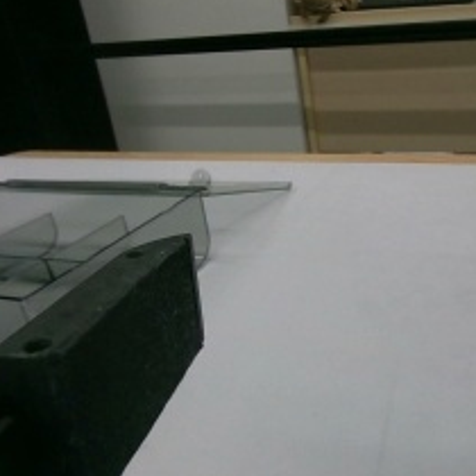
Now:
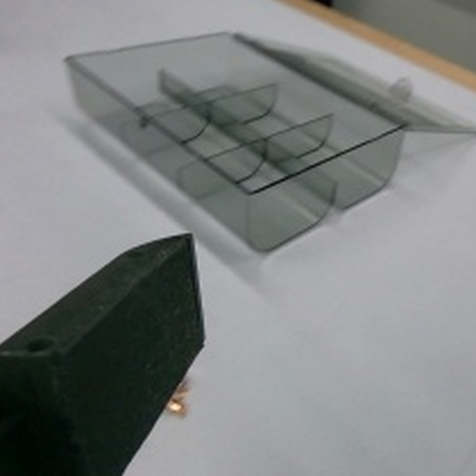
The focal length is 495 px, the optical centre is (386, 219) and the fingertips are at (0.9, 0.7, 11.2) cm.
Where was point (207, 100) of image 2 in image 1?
out of view
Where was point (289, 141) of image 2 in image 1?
[78, 254]
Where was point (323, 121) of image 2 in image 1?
[113, 225]
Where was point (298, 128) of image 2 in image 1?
[85, 238]
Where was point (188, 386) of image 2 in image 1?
out of view
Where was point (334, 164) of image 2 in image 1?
[128, 242]
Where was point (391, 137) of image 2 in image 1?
[187, 202]
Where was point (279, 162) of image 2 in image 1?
[69, 272]
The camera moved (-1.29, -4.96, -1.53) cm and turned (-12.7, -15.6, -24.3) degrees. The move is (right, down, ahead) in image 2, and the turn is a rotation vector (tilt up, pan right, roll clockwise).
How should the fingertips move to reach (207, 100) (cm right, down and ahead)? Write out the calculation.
Same point in image 1: out of view, so can't triangulate
Estimated depth ~ 32.7 cm
Right of the camera = (x - centre x) * depth / focal length = (207 - 386) * 32.7 / 495 = -11.8 cm
Down from the camera = (y - centre y) * depth / focal length = (100 - 219) * 32.7 / 495 = -7.9 cm
Offset = (right, down, depth) - fingertips = (-11.8, -7.9, 32.7) - (0.9, 0.7, 11.2) = (-12.7, -8.6, 21.5) cm
If I closed now, would that point be between the fingertips? no
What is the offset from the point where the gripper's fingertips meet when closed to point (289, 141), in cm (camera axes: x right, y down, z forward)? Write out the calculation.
Same point in image 1: (78, 254)
Lens distortion: small
With the camera's turn undone = (78, 254) rotated by (12.7, 15.6, 24.3) degrees = (265, 55)
Disparity in y = 55 - 141 = -86 px
Pixels from centre = 55 - 219 = -164 px
Depth = (focal length * move down - pixels from centre * move ahead) / disparity = (495 * (-4.96) - (-164) * (-1.53)) / (-86) = (-2455.2 - 250.92) / (-86) = -2706.12 / (-86) = 31.5 cm
Right of the camera = (x - centre x) * depth / focal length = (289 - 386) * 31.5 / 495 = -6.2 cm
Down from the camera = (y - centre y) * depth / focal length = (141 - 219) * 31.5 / 495 = -5.0 cm
Offset = (right, down, depth) - fingertips = (-6.2, -5.0, 31.5) - (0.9, 0.7, 11.2) = (-7.1, -5.7, 20.3) cm
If I closed now, would that point be between the fingertips? no
